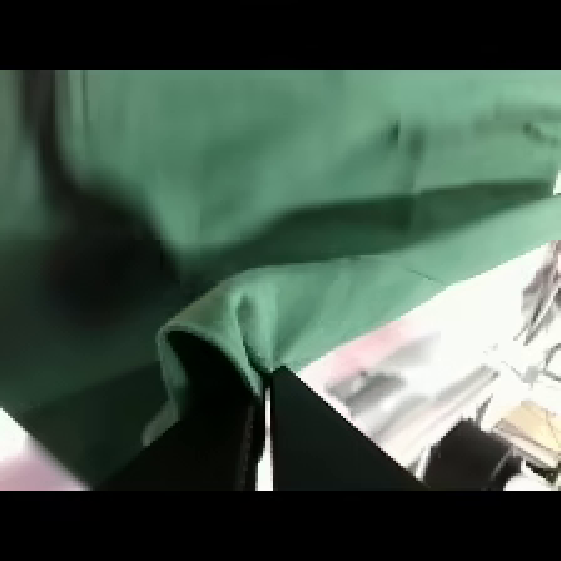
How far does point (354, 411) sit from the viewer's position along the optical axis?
55.5cm

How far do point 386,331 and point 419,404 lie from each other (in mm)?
161

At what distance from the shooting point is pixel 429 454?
0.72m

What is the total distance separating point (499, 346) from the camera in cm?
83.2

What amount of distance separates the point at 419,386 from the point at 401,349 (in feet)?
0.23

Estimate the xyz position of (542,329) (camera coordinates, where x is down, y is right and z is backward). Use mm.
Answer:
(60, 427, -915)

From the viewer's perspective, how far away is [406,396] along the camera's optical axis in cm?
63.9

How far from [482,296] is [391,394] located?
7.97 inches

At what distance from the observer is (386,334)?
0.58 metres

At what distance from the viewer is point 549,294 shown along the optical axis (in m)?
0.88

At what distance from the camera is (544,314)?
2.954 feet

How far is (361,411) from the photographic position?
0.56 meters

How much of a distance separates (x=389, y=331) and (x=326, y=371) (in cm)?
9.7

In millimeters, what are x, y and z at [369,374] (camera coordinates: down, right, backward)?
(82, 104, -581)

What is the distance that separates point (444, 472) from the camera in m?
0.72

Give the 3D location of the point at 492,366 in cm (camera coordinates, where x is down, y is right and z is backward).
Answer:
(11.0, 32.8, -85.6)

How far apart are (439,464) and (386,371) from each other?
19.9cm
